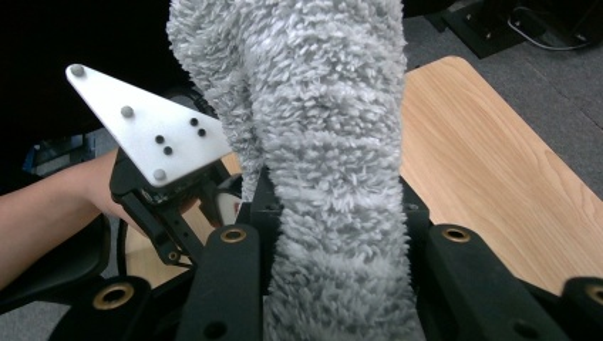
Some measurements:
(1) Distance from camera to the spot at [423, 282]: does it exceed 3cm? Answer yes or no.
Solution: yes
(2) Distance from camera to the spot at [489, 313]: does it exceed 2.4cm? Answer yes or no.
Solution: yes
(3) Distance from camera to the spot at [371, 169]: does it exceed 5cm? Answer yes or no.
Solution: yes
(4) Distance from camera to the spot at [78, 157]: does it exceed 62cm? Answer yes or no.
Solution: yes
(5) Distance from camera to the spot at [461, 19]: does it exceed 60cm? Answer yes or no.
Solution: yes
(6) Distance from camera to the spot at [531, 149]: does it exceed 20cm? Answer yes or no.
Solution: yes
